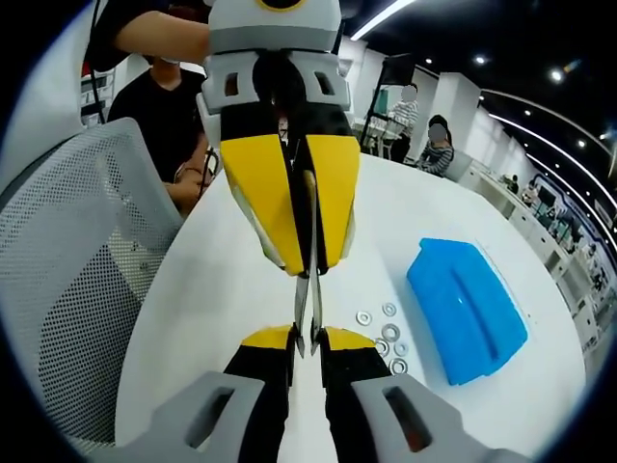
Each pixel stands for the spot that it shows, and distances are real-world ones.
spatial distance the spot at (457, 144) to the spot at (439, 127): 246 cm
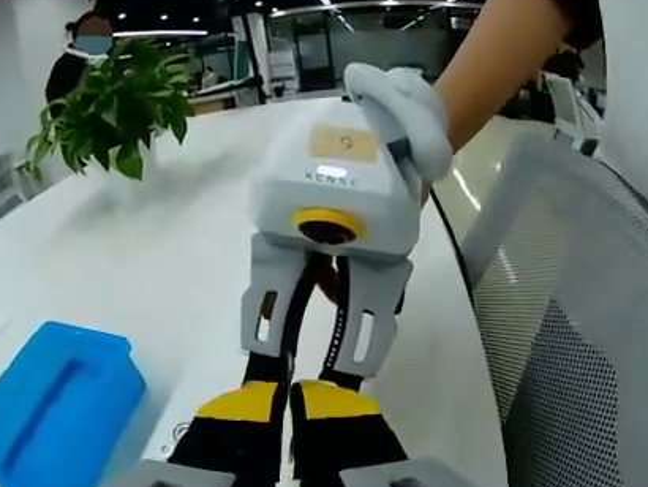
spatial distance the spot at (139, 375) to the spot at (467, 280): 33 cm
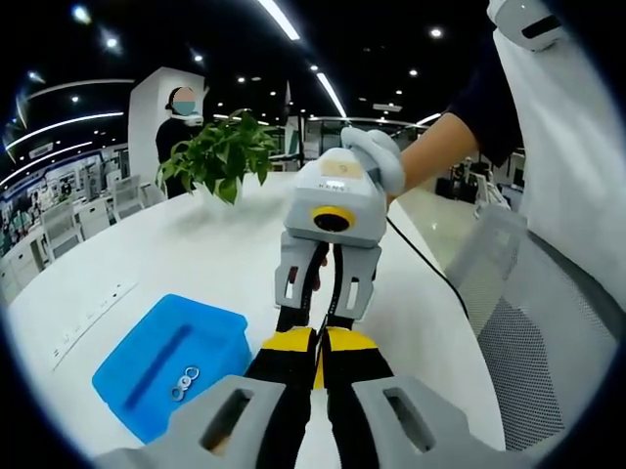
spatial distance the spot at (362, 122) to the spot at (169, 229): 574 cm
